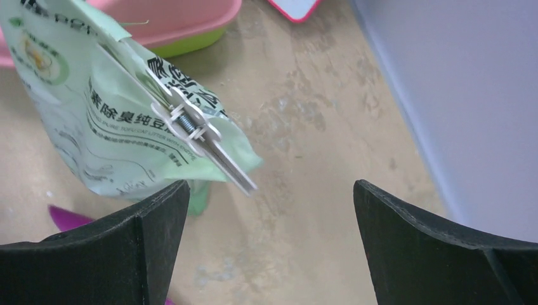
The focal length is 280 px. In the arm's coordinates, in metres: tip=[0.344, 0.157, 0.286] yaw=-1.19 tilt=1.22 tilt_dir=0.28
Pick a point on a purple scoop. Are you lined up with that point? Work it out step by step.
Purple scoop: pixel (68, 220)
Spot straight below the gripper: (226, 223)
Offset right in the picture ≈ -0.189 m
Offset up in the picture ≈ -0.004 m
Picture right, in the arm's axes = (cos(yaw), sin(yaw)) = (cos(-1.19), sin(-1.19)) = (0.372, -0.928)
Picture up, in the arm's axes = (-sin(yaw), cos(yaw)) = (0.928, 0.372)
Move = offset right * picture right + offset up * picture up = -0.189 * (0.372, -0.928) + (-0.004) * (0.928, 0.372) = (-0.074, 0.174) m
Goal = tip + move = (0.344, 0.157) + (-0.074, 0.174) = (0.270, 0.331) m
Distance to move = sqrt((-0.074)^2 + 0.174^2) = 0.189 m
Lined up (within 0.02 m)? 0.189 >= 0.02, so no
